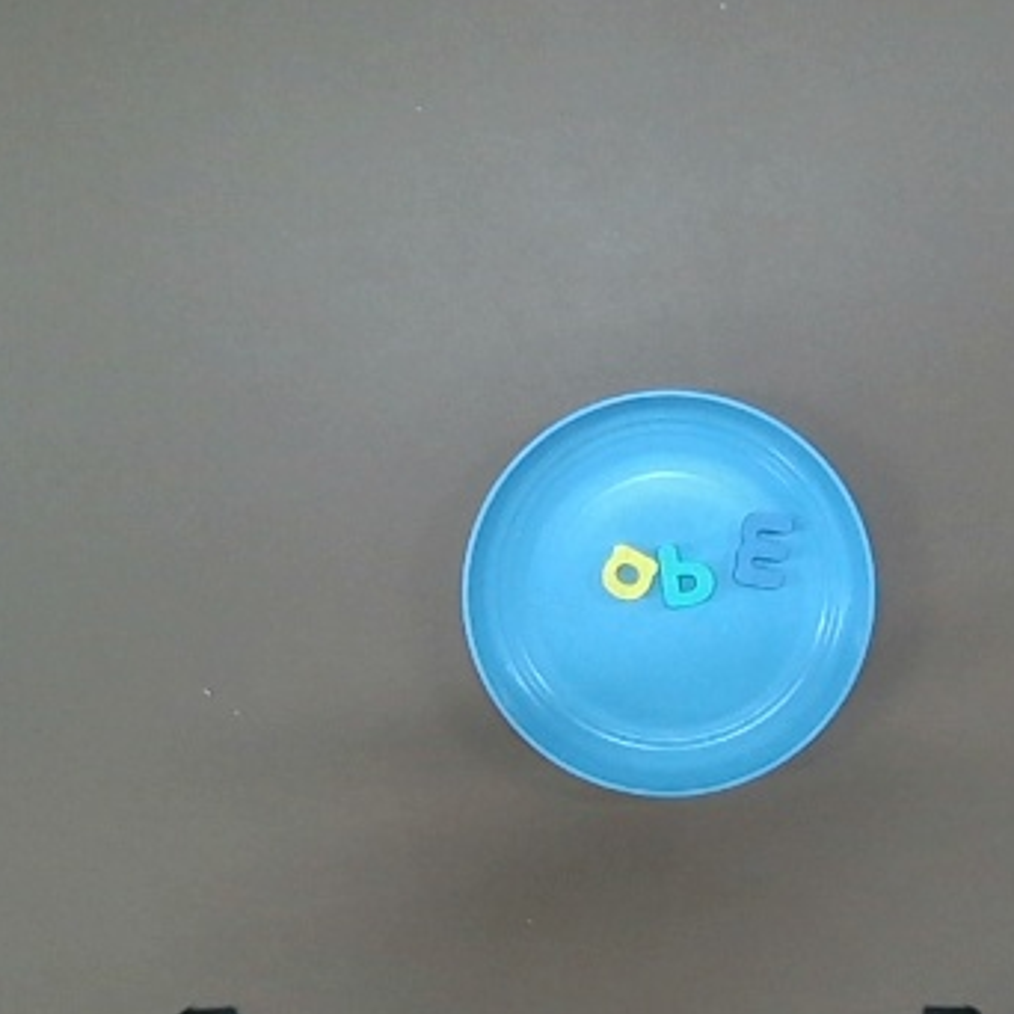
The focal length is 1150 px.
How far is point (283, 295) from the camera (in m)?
0.55
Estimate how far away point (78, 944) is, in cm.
59.9
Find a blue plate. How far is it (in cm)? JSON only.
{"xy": [665, 558], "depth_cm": 56.6}
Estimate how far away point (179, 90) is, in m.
0.54
